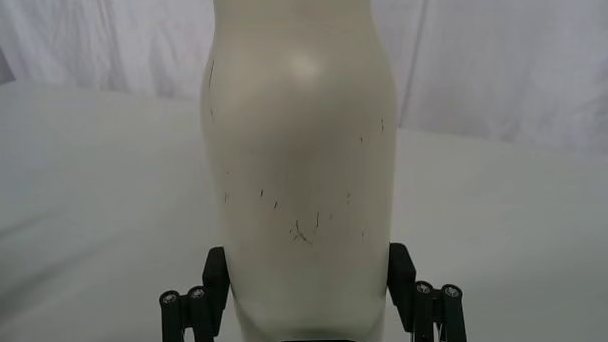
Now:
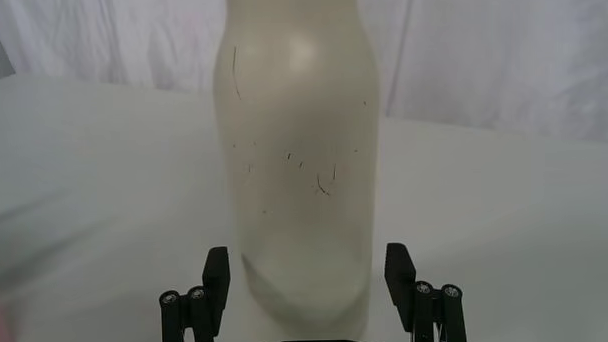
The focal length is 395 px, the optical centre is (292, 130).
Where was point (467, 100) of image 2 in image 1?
[484, 111]
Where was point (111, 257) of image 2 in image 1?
[98, 288]
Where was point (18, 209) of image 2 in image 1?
[3, 230]
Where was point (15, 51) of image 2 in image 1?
[15, 56]
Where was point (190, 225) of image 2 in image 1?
[185, 251]
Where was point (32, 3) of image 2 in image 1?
[31, 8]
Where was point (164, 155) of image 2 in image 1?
[161, 170]
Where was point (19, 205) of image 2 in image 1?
[4, 225]
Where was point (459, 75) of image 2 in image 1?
[476, 84]
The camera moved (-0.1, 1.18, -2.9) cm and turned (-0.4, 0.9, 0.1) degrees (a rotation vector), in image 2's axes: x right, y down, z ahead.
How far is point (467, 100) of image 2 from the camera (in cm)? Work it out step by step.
In image 1: (484, 111)
Lens distortion: small
With the camera's turn undone = (484, 111) rotated by (0.4, -0.9, -0.1) degrees = (476, 108)
Parallax in x = 476 - 467 = 9 px, too small to triangulate
Depth ≈ 51.1 cm
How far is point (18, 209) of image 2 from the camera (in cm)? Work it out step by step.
In image 1: (3, 230)
Lens distortion: small
With the camera's turn undone = (3, 230) rotated by (0.4, -0.9, -0.1) degrees = (-6, 229)
Parallax in x = -6 - 18 = -24 px
Pixels from centre = -6 - 292 = -298 px
Depth = (focal length * move right - pixels from centre * move ahead) / parallax = (395 * (-0.1) - (-298) * (-2.9)) / (-24) = (-39.5 - 864.2) / (-24) = -903.7 / (-24) = 37.7 cm
